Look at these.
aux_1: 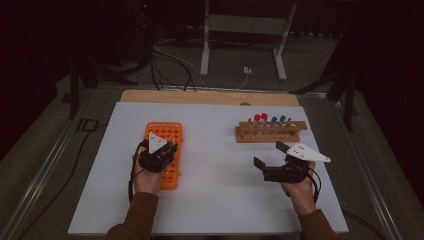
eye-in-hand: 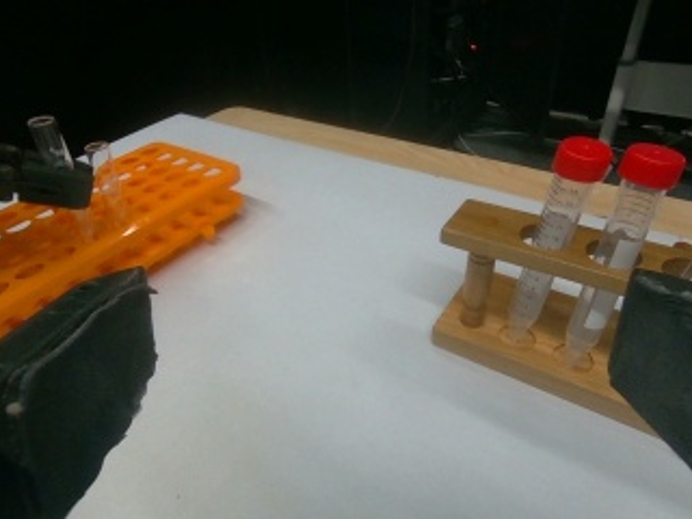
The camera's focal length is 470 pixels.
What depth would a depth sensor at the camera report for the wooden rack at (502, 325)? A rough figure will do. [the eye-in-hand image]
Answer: The camera is 274mm from the wooden rack at (502, 325).
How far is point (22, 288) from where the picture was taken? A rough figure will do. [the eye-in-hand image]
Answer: Estimated at 279mm.
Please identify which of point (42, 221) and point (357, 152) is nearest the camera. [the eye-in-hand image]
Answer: Pretty sure it's point (42, 221).
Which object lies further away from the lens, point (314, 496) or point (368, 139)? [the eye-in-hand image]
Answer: Looks like point (368, 139).
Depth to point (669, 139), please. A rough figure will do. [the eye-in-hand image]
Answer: Roughly 1778mm.
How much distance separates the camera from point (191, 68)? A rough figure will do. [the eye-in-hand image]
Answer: Around 1394mm.
